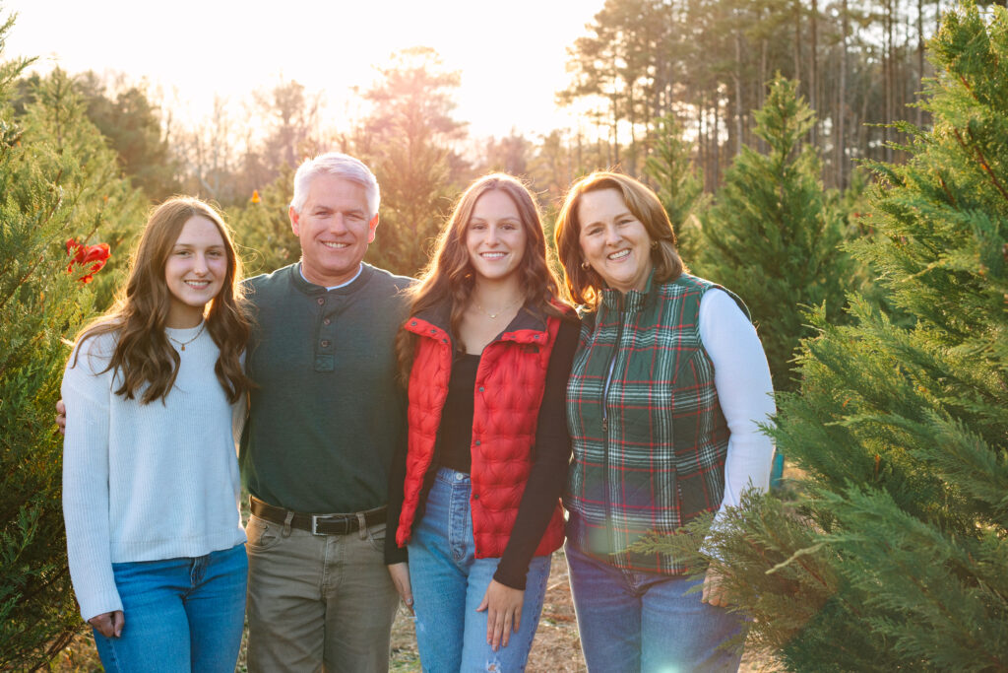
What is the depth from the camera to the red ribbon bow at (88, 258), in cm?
388.5
